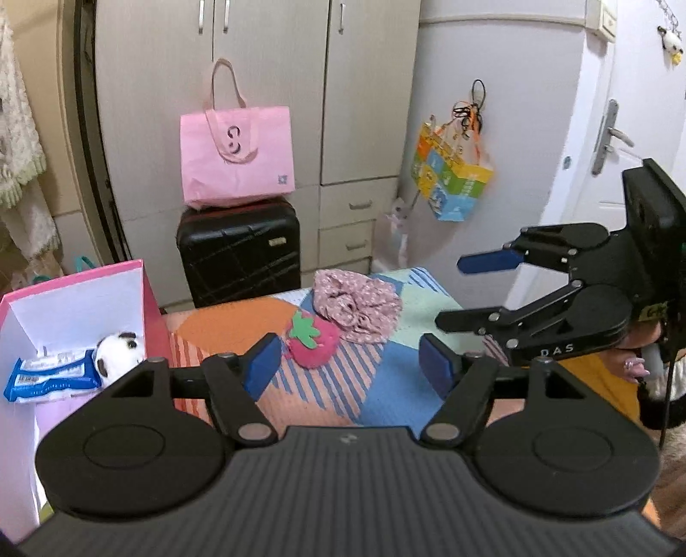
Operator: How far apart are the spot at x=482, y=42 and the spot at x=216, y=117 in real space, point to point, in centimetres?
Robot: 77.9 cm
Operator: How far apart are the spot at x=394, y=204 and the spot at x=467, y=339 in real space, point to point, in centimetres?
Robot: 95.2 cm
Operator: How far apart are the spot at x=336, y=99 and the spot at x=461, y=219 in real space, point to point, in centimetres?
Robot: 54.5 cm
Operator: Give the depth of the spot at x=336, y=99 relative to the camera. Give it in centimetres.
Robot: 93.1 cm
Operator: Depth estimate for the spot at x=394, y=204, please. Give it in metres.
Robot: 1.263 m
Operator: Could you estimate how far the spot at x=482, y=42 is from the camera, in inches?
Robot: 27.2 in
